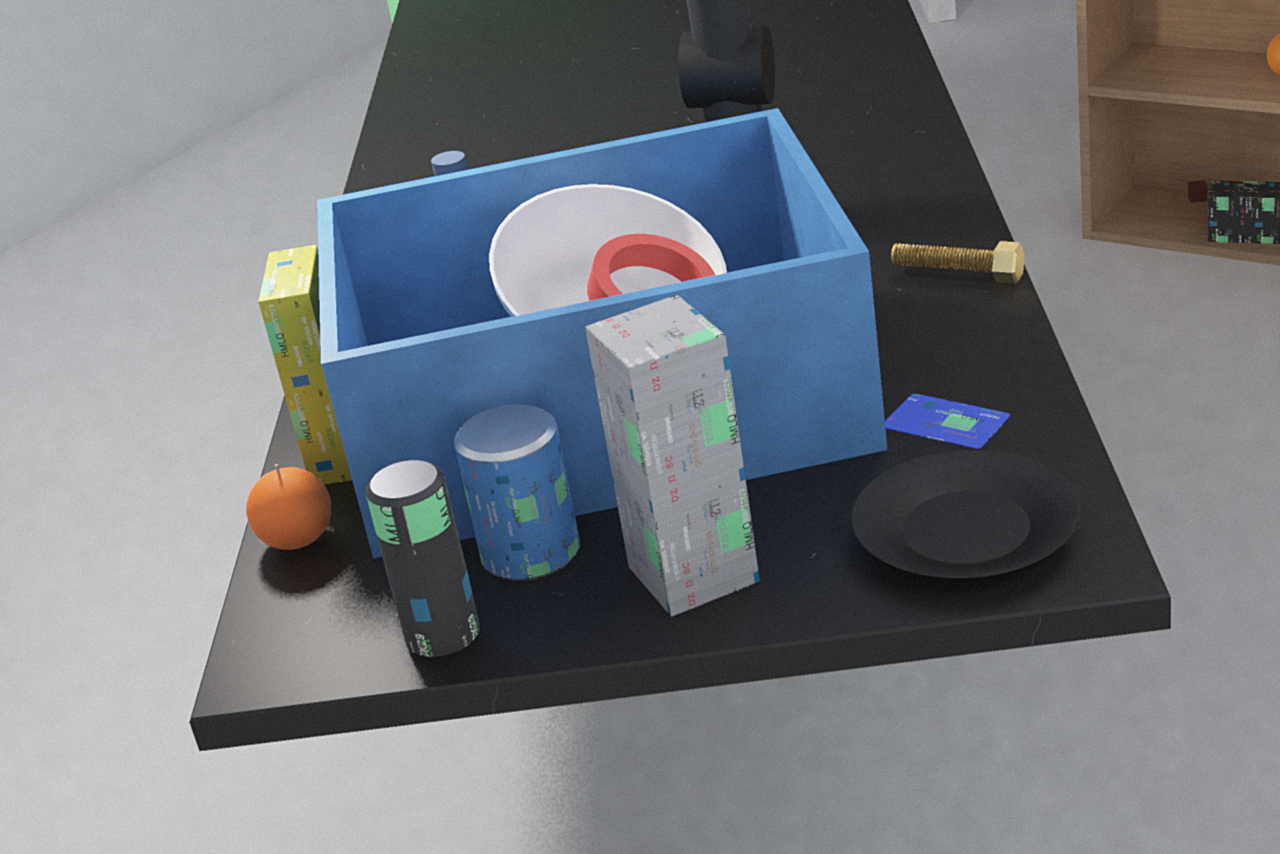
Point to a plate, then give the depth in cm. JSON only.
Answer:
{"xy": [966, 513], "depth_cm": 134.5}

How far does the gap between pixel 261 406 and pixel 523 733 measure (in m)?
1.03

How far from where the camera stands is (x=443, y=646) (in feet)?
4.22

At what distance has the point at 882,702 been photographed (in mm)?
2234

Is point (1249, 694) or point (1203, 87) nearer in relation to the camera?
point (1249, 694)

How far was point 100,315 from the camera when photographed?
3.49m

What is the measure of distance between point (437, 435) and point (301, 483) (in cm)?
12.2

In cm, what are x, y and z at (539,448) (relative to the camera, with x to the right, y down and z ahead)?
(-7.0, 1.5, 131.1)

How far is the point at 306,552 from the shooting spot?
143.6 centimetres

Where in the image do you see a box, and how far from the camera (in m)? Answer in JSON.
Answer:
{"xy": [674, 452], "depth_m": 1.239}

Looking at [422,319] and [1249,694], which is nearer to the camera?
[422,319]

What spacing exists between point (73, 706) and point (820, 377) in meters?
1.44

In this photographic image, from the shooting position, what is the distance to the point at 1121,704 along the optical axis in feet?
7.12

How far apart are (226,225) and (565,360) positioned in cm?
255.8

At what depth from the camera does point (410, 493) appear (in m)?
1.23

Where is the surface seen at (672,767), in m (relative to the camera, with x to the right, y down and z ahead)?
(0.038, 0.397, 2.190)

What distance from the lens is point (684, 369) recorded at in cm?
121.4

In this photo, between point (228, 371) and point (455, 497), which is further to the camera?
point (228, 371)

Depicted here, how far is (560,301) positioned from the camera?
1534 millimetres
